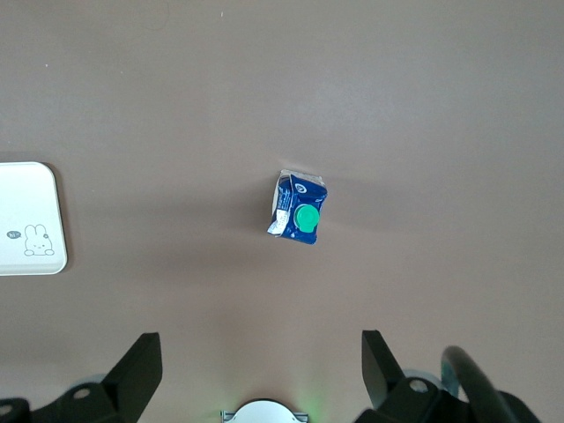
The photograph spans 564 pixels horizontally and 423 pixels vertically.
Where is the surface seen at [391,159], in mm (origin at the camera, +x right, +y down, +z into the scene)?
(196, -97, 620)

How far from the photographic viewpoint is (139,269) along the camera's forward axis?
2.209ft

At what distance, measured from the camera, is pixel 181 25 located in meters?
0.58

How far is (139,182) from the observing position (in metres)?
0.64

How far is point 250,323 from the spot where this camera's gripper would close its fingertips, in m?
0.56

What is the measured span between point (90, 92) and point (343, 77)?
0.45 meters

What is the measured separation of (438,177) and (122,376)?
624mm

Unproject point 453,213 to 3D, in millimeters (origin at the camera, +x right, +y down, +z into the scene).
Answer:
(318, 2, 636)

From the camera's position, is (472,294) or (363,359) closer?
(363,359)

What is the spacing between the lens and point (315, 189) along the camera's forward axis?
1.499ft

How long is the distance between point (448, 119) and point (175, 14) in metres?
0.51

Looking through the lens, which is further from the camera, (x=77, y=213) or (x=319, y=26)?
(x=77, y=213)

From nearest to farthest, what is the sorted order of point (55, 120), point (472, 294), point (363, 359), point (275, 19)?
point (363, 359) < point (275, 19) < point (55, 120) < point (472, 294)

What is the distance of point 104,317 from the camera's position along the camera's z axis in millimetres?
696

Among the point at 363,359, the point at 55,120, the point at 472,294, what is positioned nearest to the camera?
the point at 363,359

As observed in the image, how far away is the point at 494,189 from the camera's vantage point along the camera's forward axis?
0.63 meters

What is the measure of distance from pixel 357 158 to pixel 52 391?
0.81 m

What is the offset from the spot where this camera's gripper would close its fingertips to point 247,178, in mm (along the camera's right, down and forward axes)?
(-57, -124, 470)

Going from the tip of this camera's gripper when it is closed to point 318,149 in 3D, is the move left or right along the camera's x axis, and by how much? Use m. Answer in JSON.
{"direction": "right", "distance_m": 0.073}

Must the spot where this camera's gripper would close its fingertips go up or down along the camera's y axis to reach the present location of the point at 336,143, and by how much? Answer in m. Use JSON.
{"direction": "up", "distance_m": 0.186}

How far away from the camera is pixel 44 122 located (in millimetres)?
622

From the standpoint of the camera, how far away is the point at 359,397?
0.72 meters

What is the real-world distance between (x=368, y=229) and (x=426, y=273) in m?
0.14

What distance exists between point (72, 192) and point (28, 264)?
17.8 cm

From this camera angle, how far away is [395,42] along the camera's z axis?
581 millimetres

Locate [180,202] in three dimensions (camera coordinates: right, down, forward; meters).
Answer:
(-0.196, -0.020, 0.645)

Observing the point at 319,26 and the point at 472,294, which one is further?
the point at 472,294
